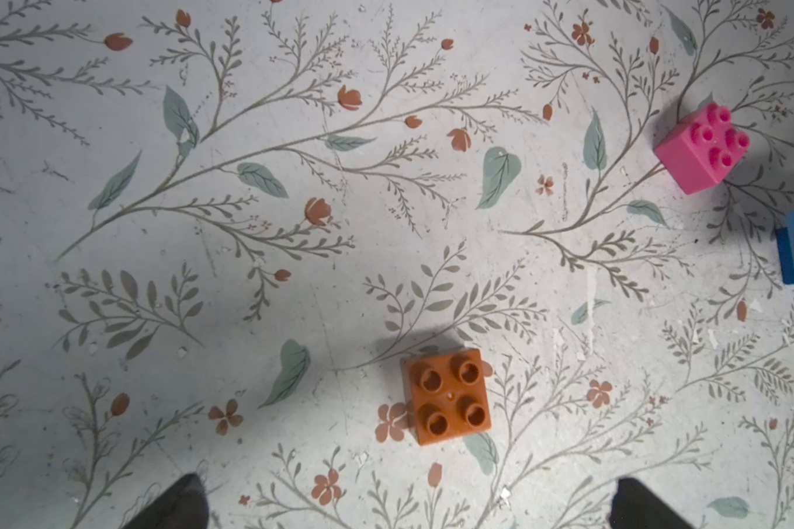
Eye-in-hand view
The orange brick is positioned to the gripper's right.
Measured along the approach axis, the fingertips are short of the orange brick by 6.0 cm.
